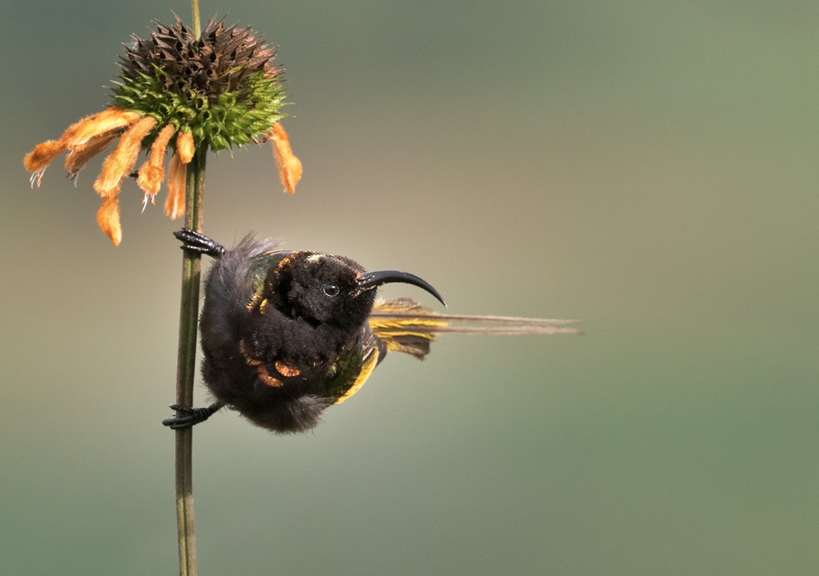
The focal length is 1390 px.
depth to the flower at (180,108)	42.8 cm
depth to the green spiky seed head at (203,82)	43.0 cm
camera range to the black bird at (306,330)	45.9 cm
